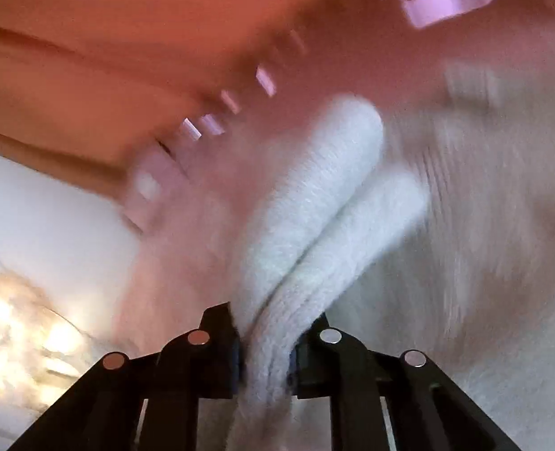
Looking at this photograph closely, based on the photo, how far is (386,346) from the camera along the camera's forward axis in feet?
0.545

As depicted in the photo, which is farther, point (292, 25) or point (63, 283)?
point (63, 283)

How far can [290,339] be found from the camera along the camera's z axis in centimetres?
8.0

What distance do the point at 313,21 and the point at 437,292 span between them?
13.66 inches

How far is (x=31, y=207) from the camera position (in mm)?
539

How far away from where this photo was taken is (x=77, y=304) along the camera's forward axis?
620 millimetres

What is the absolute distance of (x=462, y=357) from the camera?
126 millimetres

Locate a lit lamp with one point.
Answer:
(10, 336)

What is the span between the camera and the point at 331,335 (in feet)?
0.260

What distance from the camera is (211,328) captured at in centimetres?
8.4

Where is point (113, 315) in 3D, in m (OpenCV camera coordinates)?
(-0.483, 0.276, 0.688)

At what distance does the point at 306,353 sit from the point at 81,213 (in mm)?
798

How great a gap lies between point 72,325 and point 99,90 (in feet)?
2.058

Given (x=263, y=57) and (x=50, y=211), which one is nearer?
(x=263, y=57)

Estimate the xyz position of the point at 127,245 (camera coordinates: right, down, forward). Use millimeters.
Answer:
(-439, 64, 730)

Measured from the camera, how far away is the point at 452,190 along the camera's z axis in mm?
157

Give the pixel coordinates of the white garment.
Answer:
[306, 219]

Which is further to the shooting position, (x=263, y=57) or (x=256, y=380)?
(x=263, y=57)

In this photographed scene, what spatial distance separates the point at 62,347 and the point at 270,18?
88.8 cm
